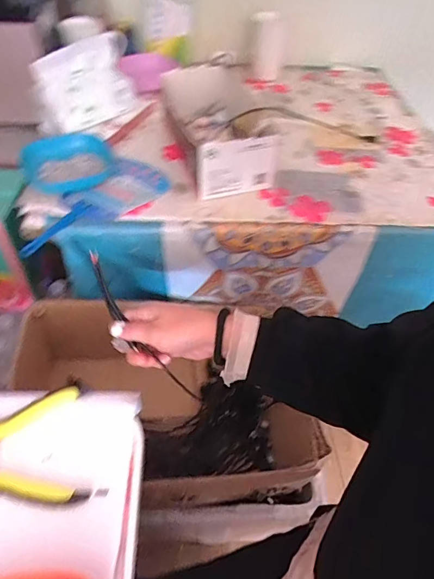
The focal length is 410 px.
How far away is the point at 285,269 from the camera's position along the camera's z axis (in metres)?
0.670

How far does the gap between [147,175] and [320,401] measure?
0.435m

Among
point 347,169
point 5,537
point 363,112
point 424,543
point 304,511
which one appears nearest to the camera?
point 424,543

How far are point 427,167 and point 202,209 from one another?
405 mm

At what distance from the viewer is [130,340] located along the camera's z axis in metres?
0.462

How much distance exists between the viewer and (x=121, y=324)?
1.519ft

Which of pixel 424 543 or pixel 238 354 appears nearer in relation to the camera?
pixel 424 543

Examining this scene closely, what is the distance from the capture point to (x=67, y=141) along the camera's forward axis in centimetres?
65.8

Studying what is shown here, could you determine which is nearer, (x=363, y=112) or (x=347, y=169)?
(x=347, y=169)

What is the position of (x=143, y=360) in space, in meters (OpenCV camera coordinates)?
(-0.083, 0.081, 0.467)

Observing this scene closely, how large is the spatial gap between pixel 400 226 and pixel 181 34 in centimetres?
62.1

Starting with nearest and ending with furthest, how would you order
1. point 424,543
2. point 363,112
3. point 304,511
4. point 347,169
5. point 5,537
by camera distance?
point 424,543 < point 5,537 < point 304,511 < point 347,169 < point 363,112

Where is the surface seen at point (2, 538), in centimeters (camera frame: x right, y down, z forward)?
(-18.7, 21.8, 35.9)

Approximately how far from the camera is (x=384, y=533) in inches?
12.26

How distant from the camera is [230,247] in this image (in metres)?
0.623

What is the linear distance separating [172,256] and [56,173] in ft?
0.769

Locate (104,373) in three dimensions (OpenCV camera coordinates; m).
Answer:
(-0.222, 0.164, 0.807)

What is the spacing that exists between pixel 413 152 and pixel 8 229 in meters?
0.733

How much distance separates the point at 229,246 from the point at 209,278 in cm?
8.3

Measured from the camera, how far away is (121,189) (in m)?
0.649

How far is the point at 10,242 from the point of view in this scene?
0.718 meters

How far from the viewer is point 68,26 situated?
749 mm

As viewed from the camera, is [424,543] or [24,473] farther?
[24,473]
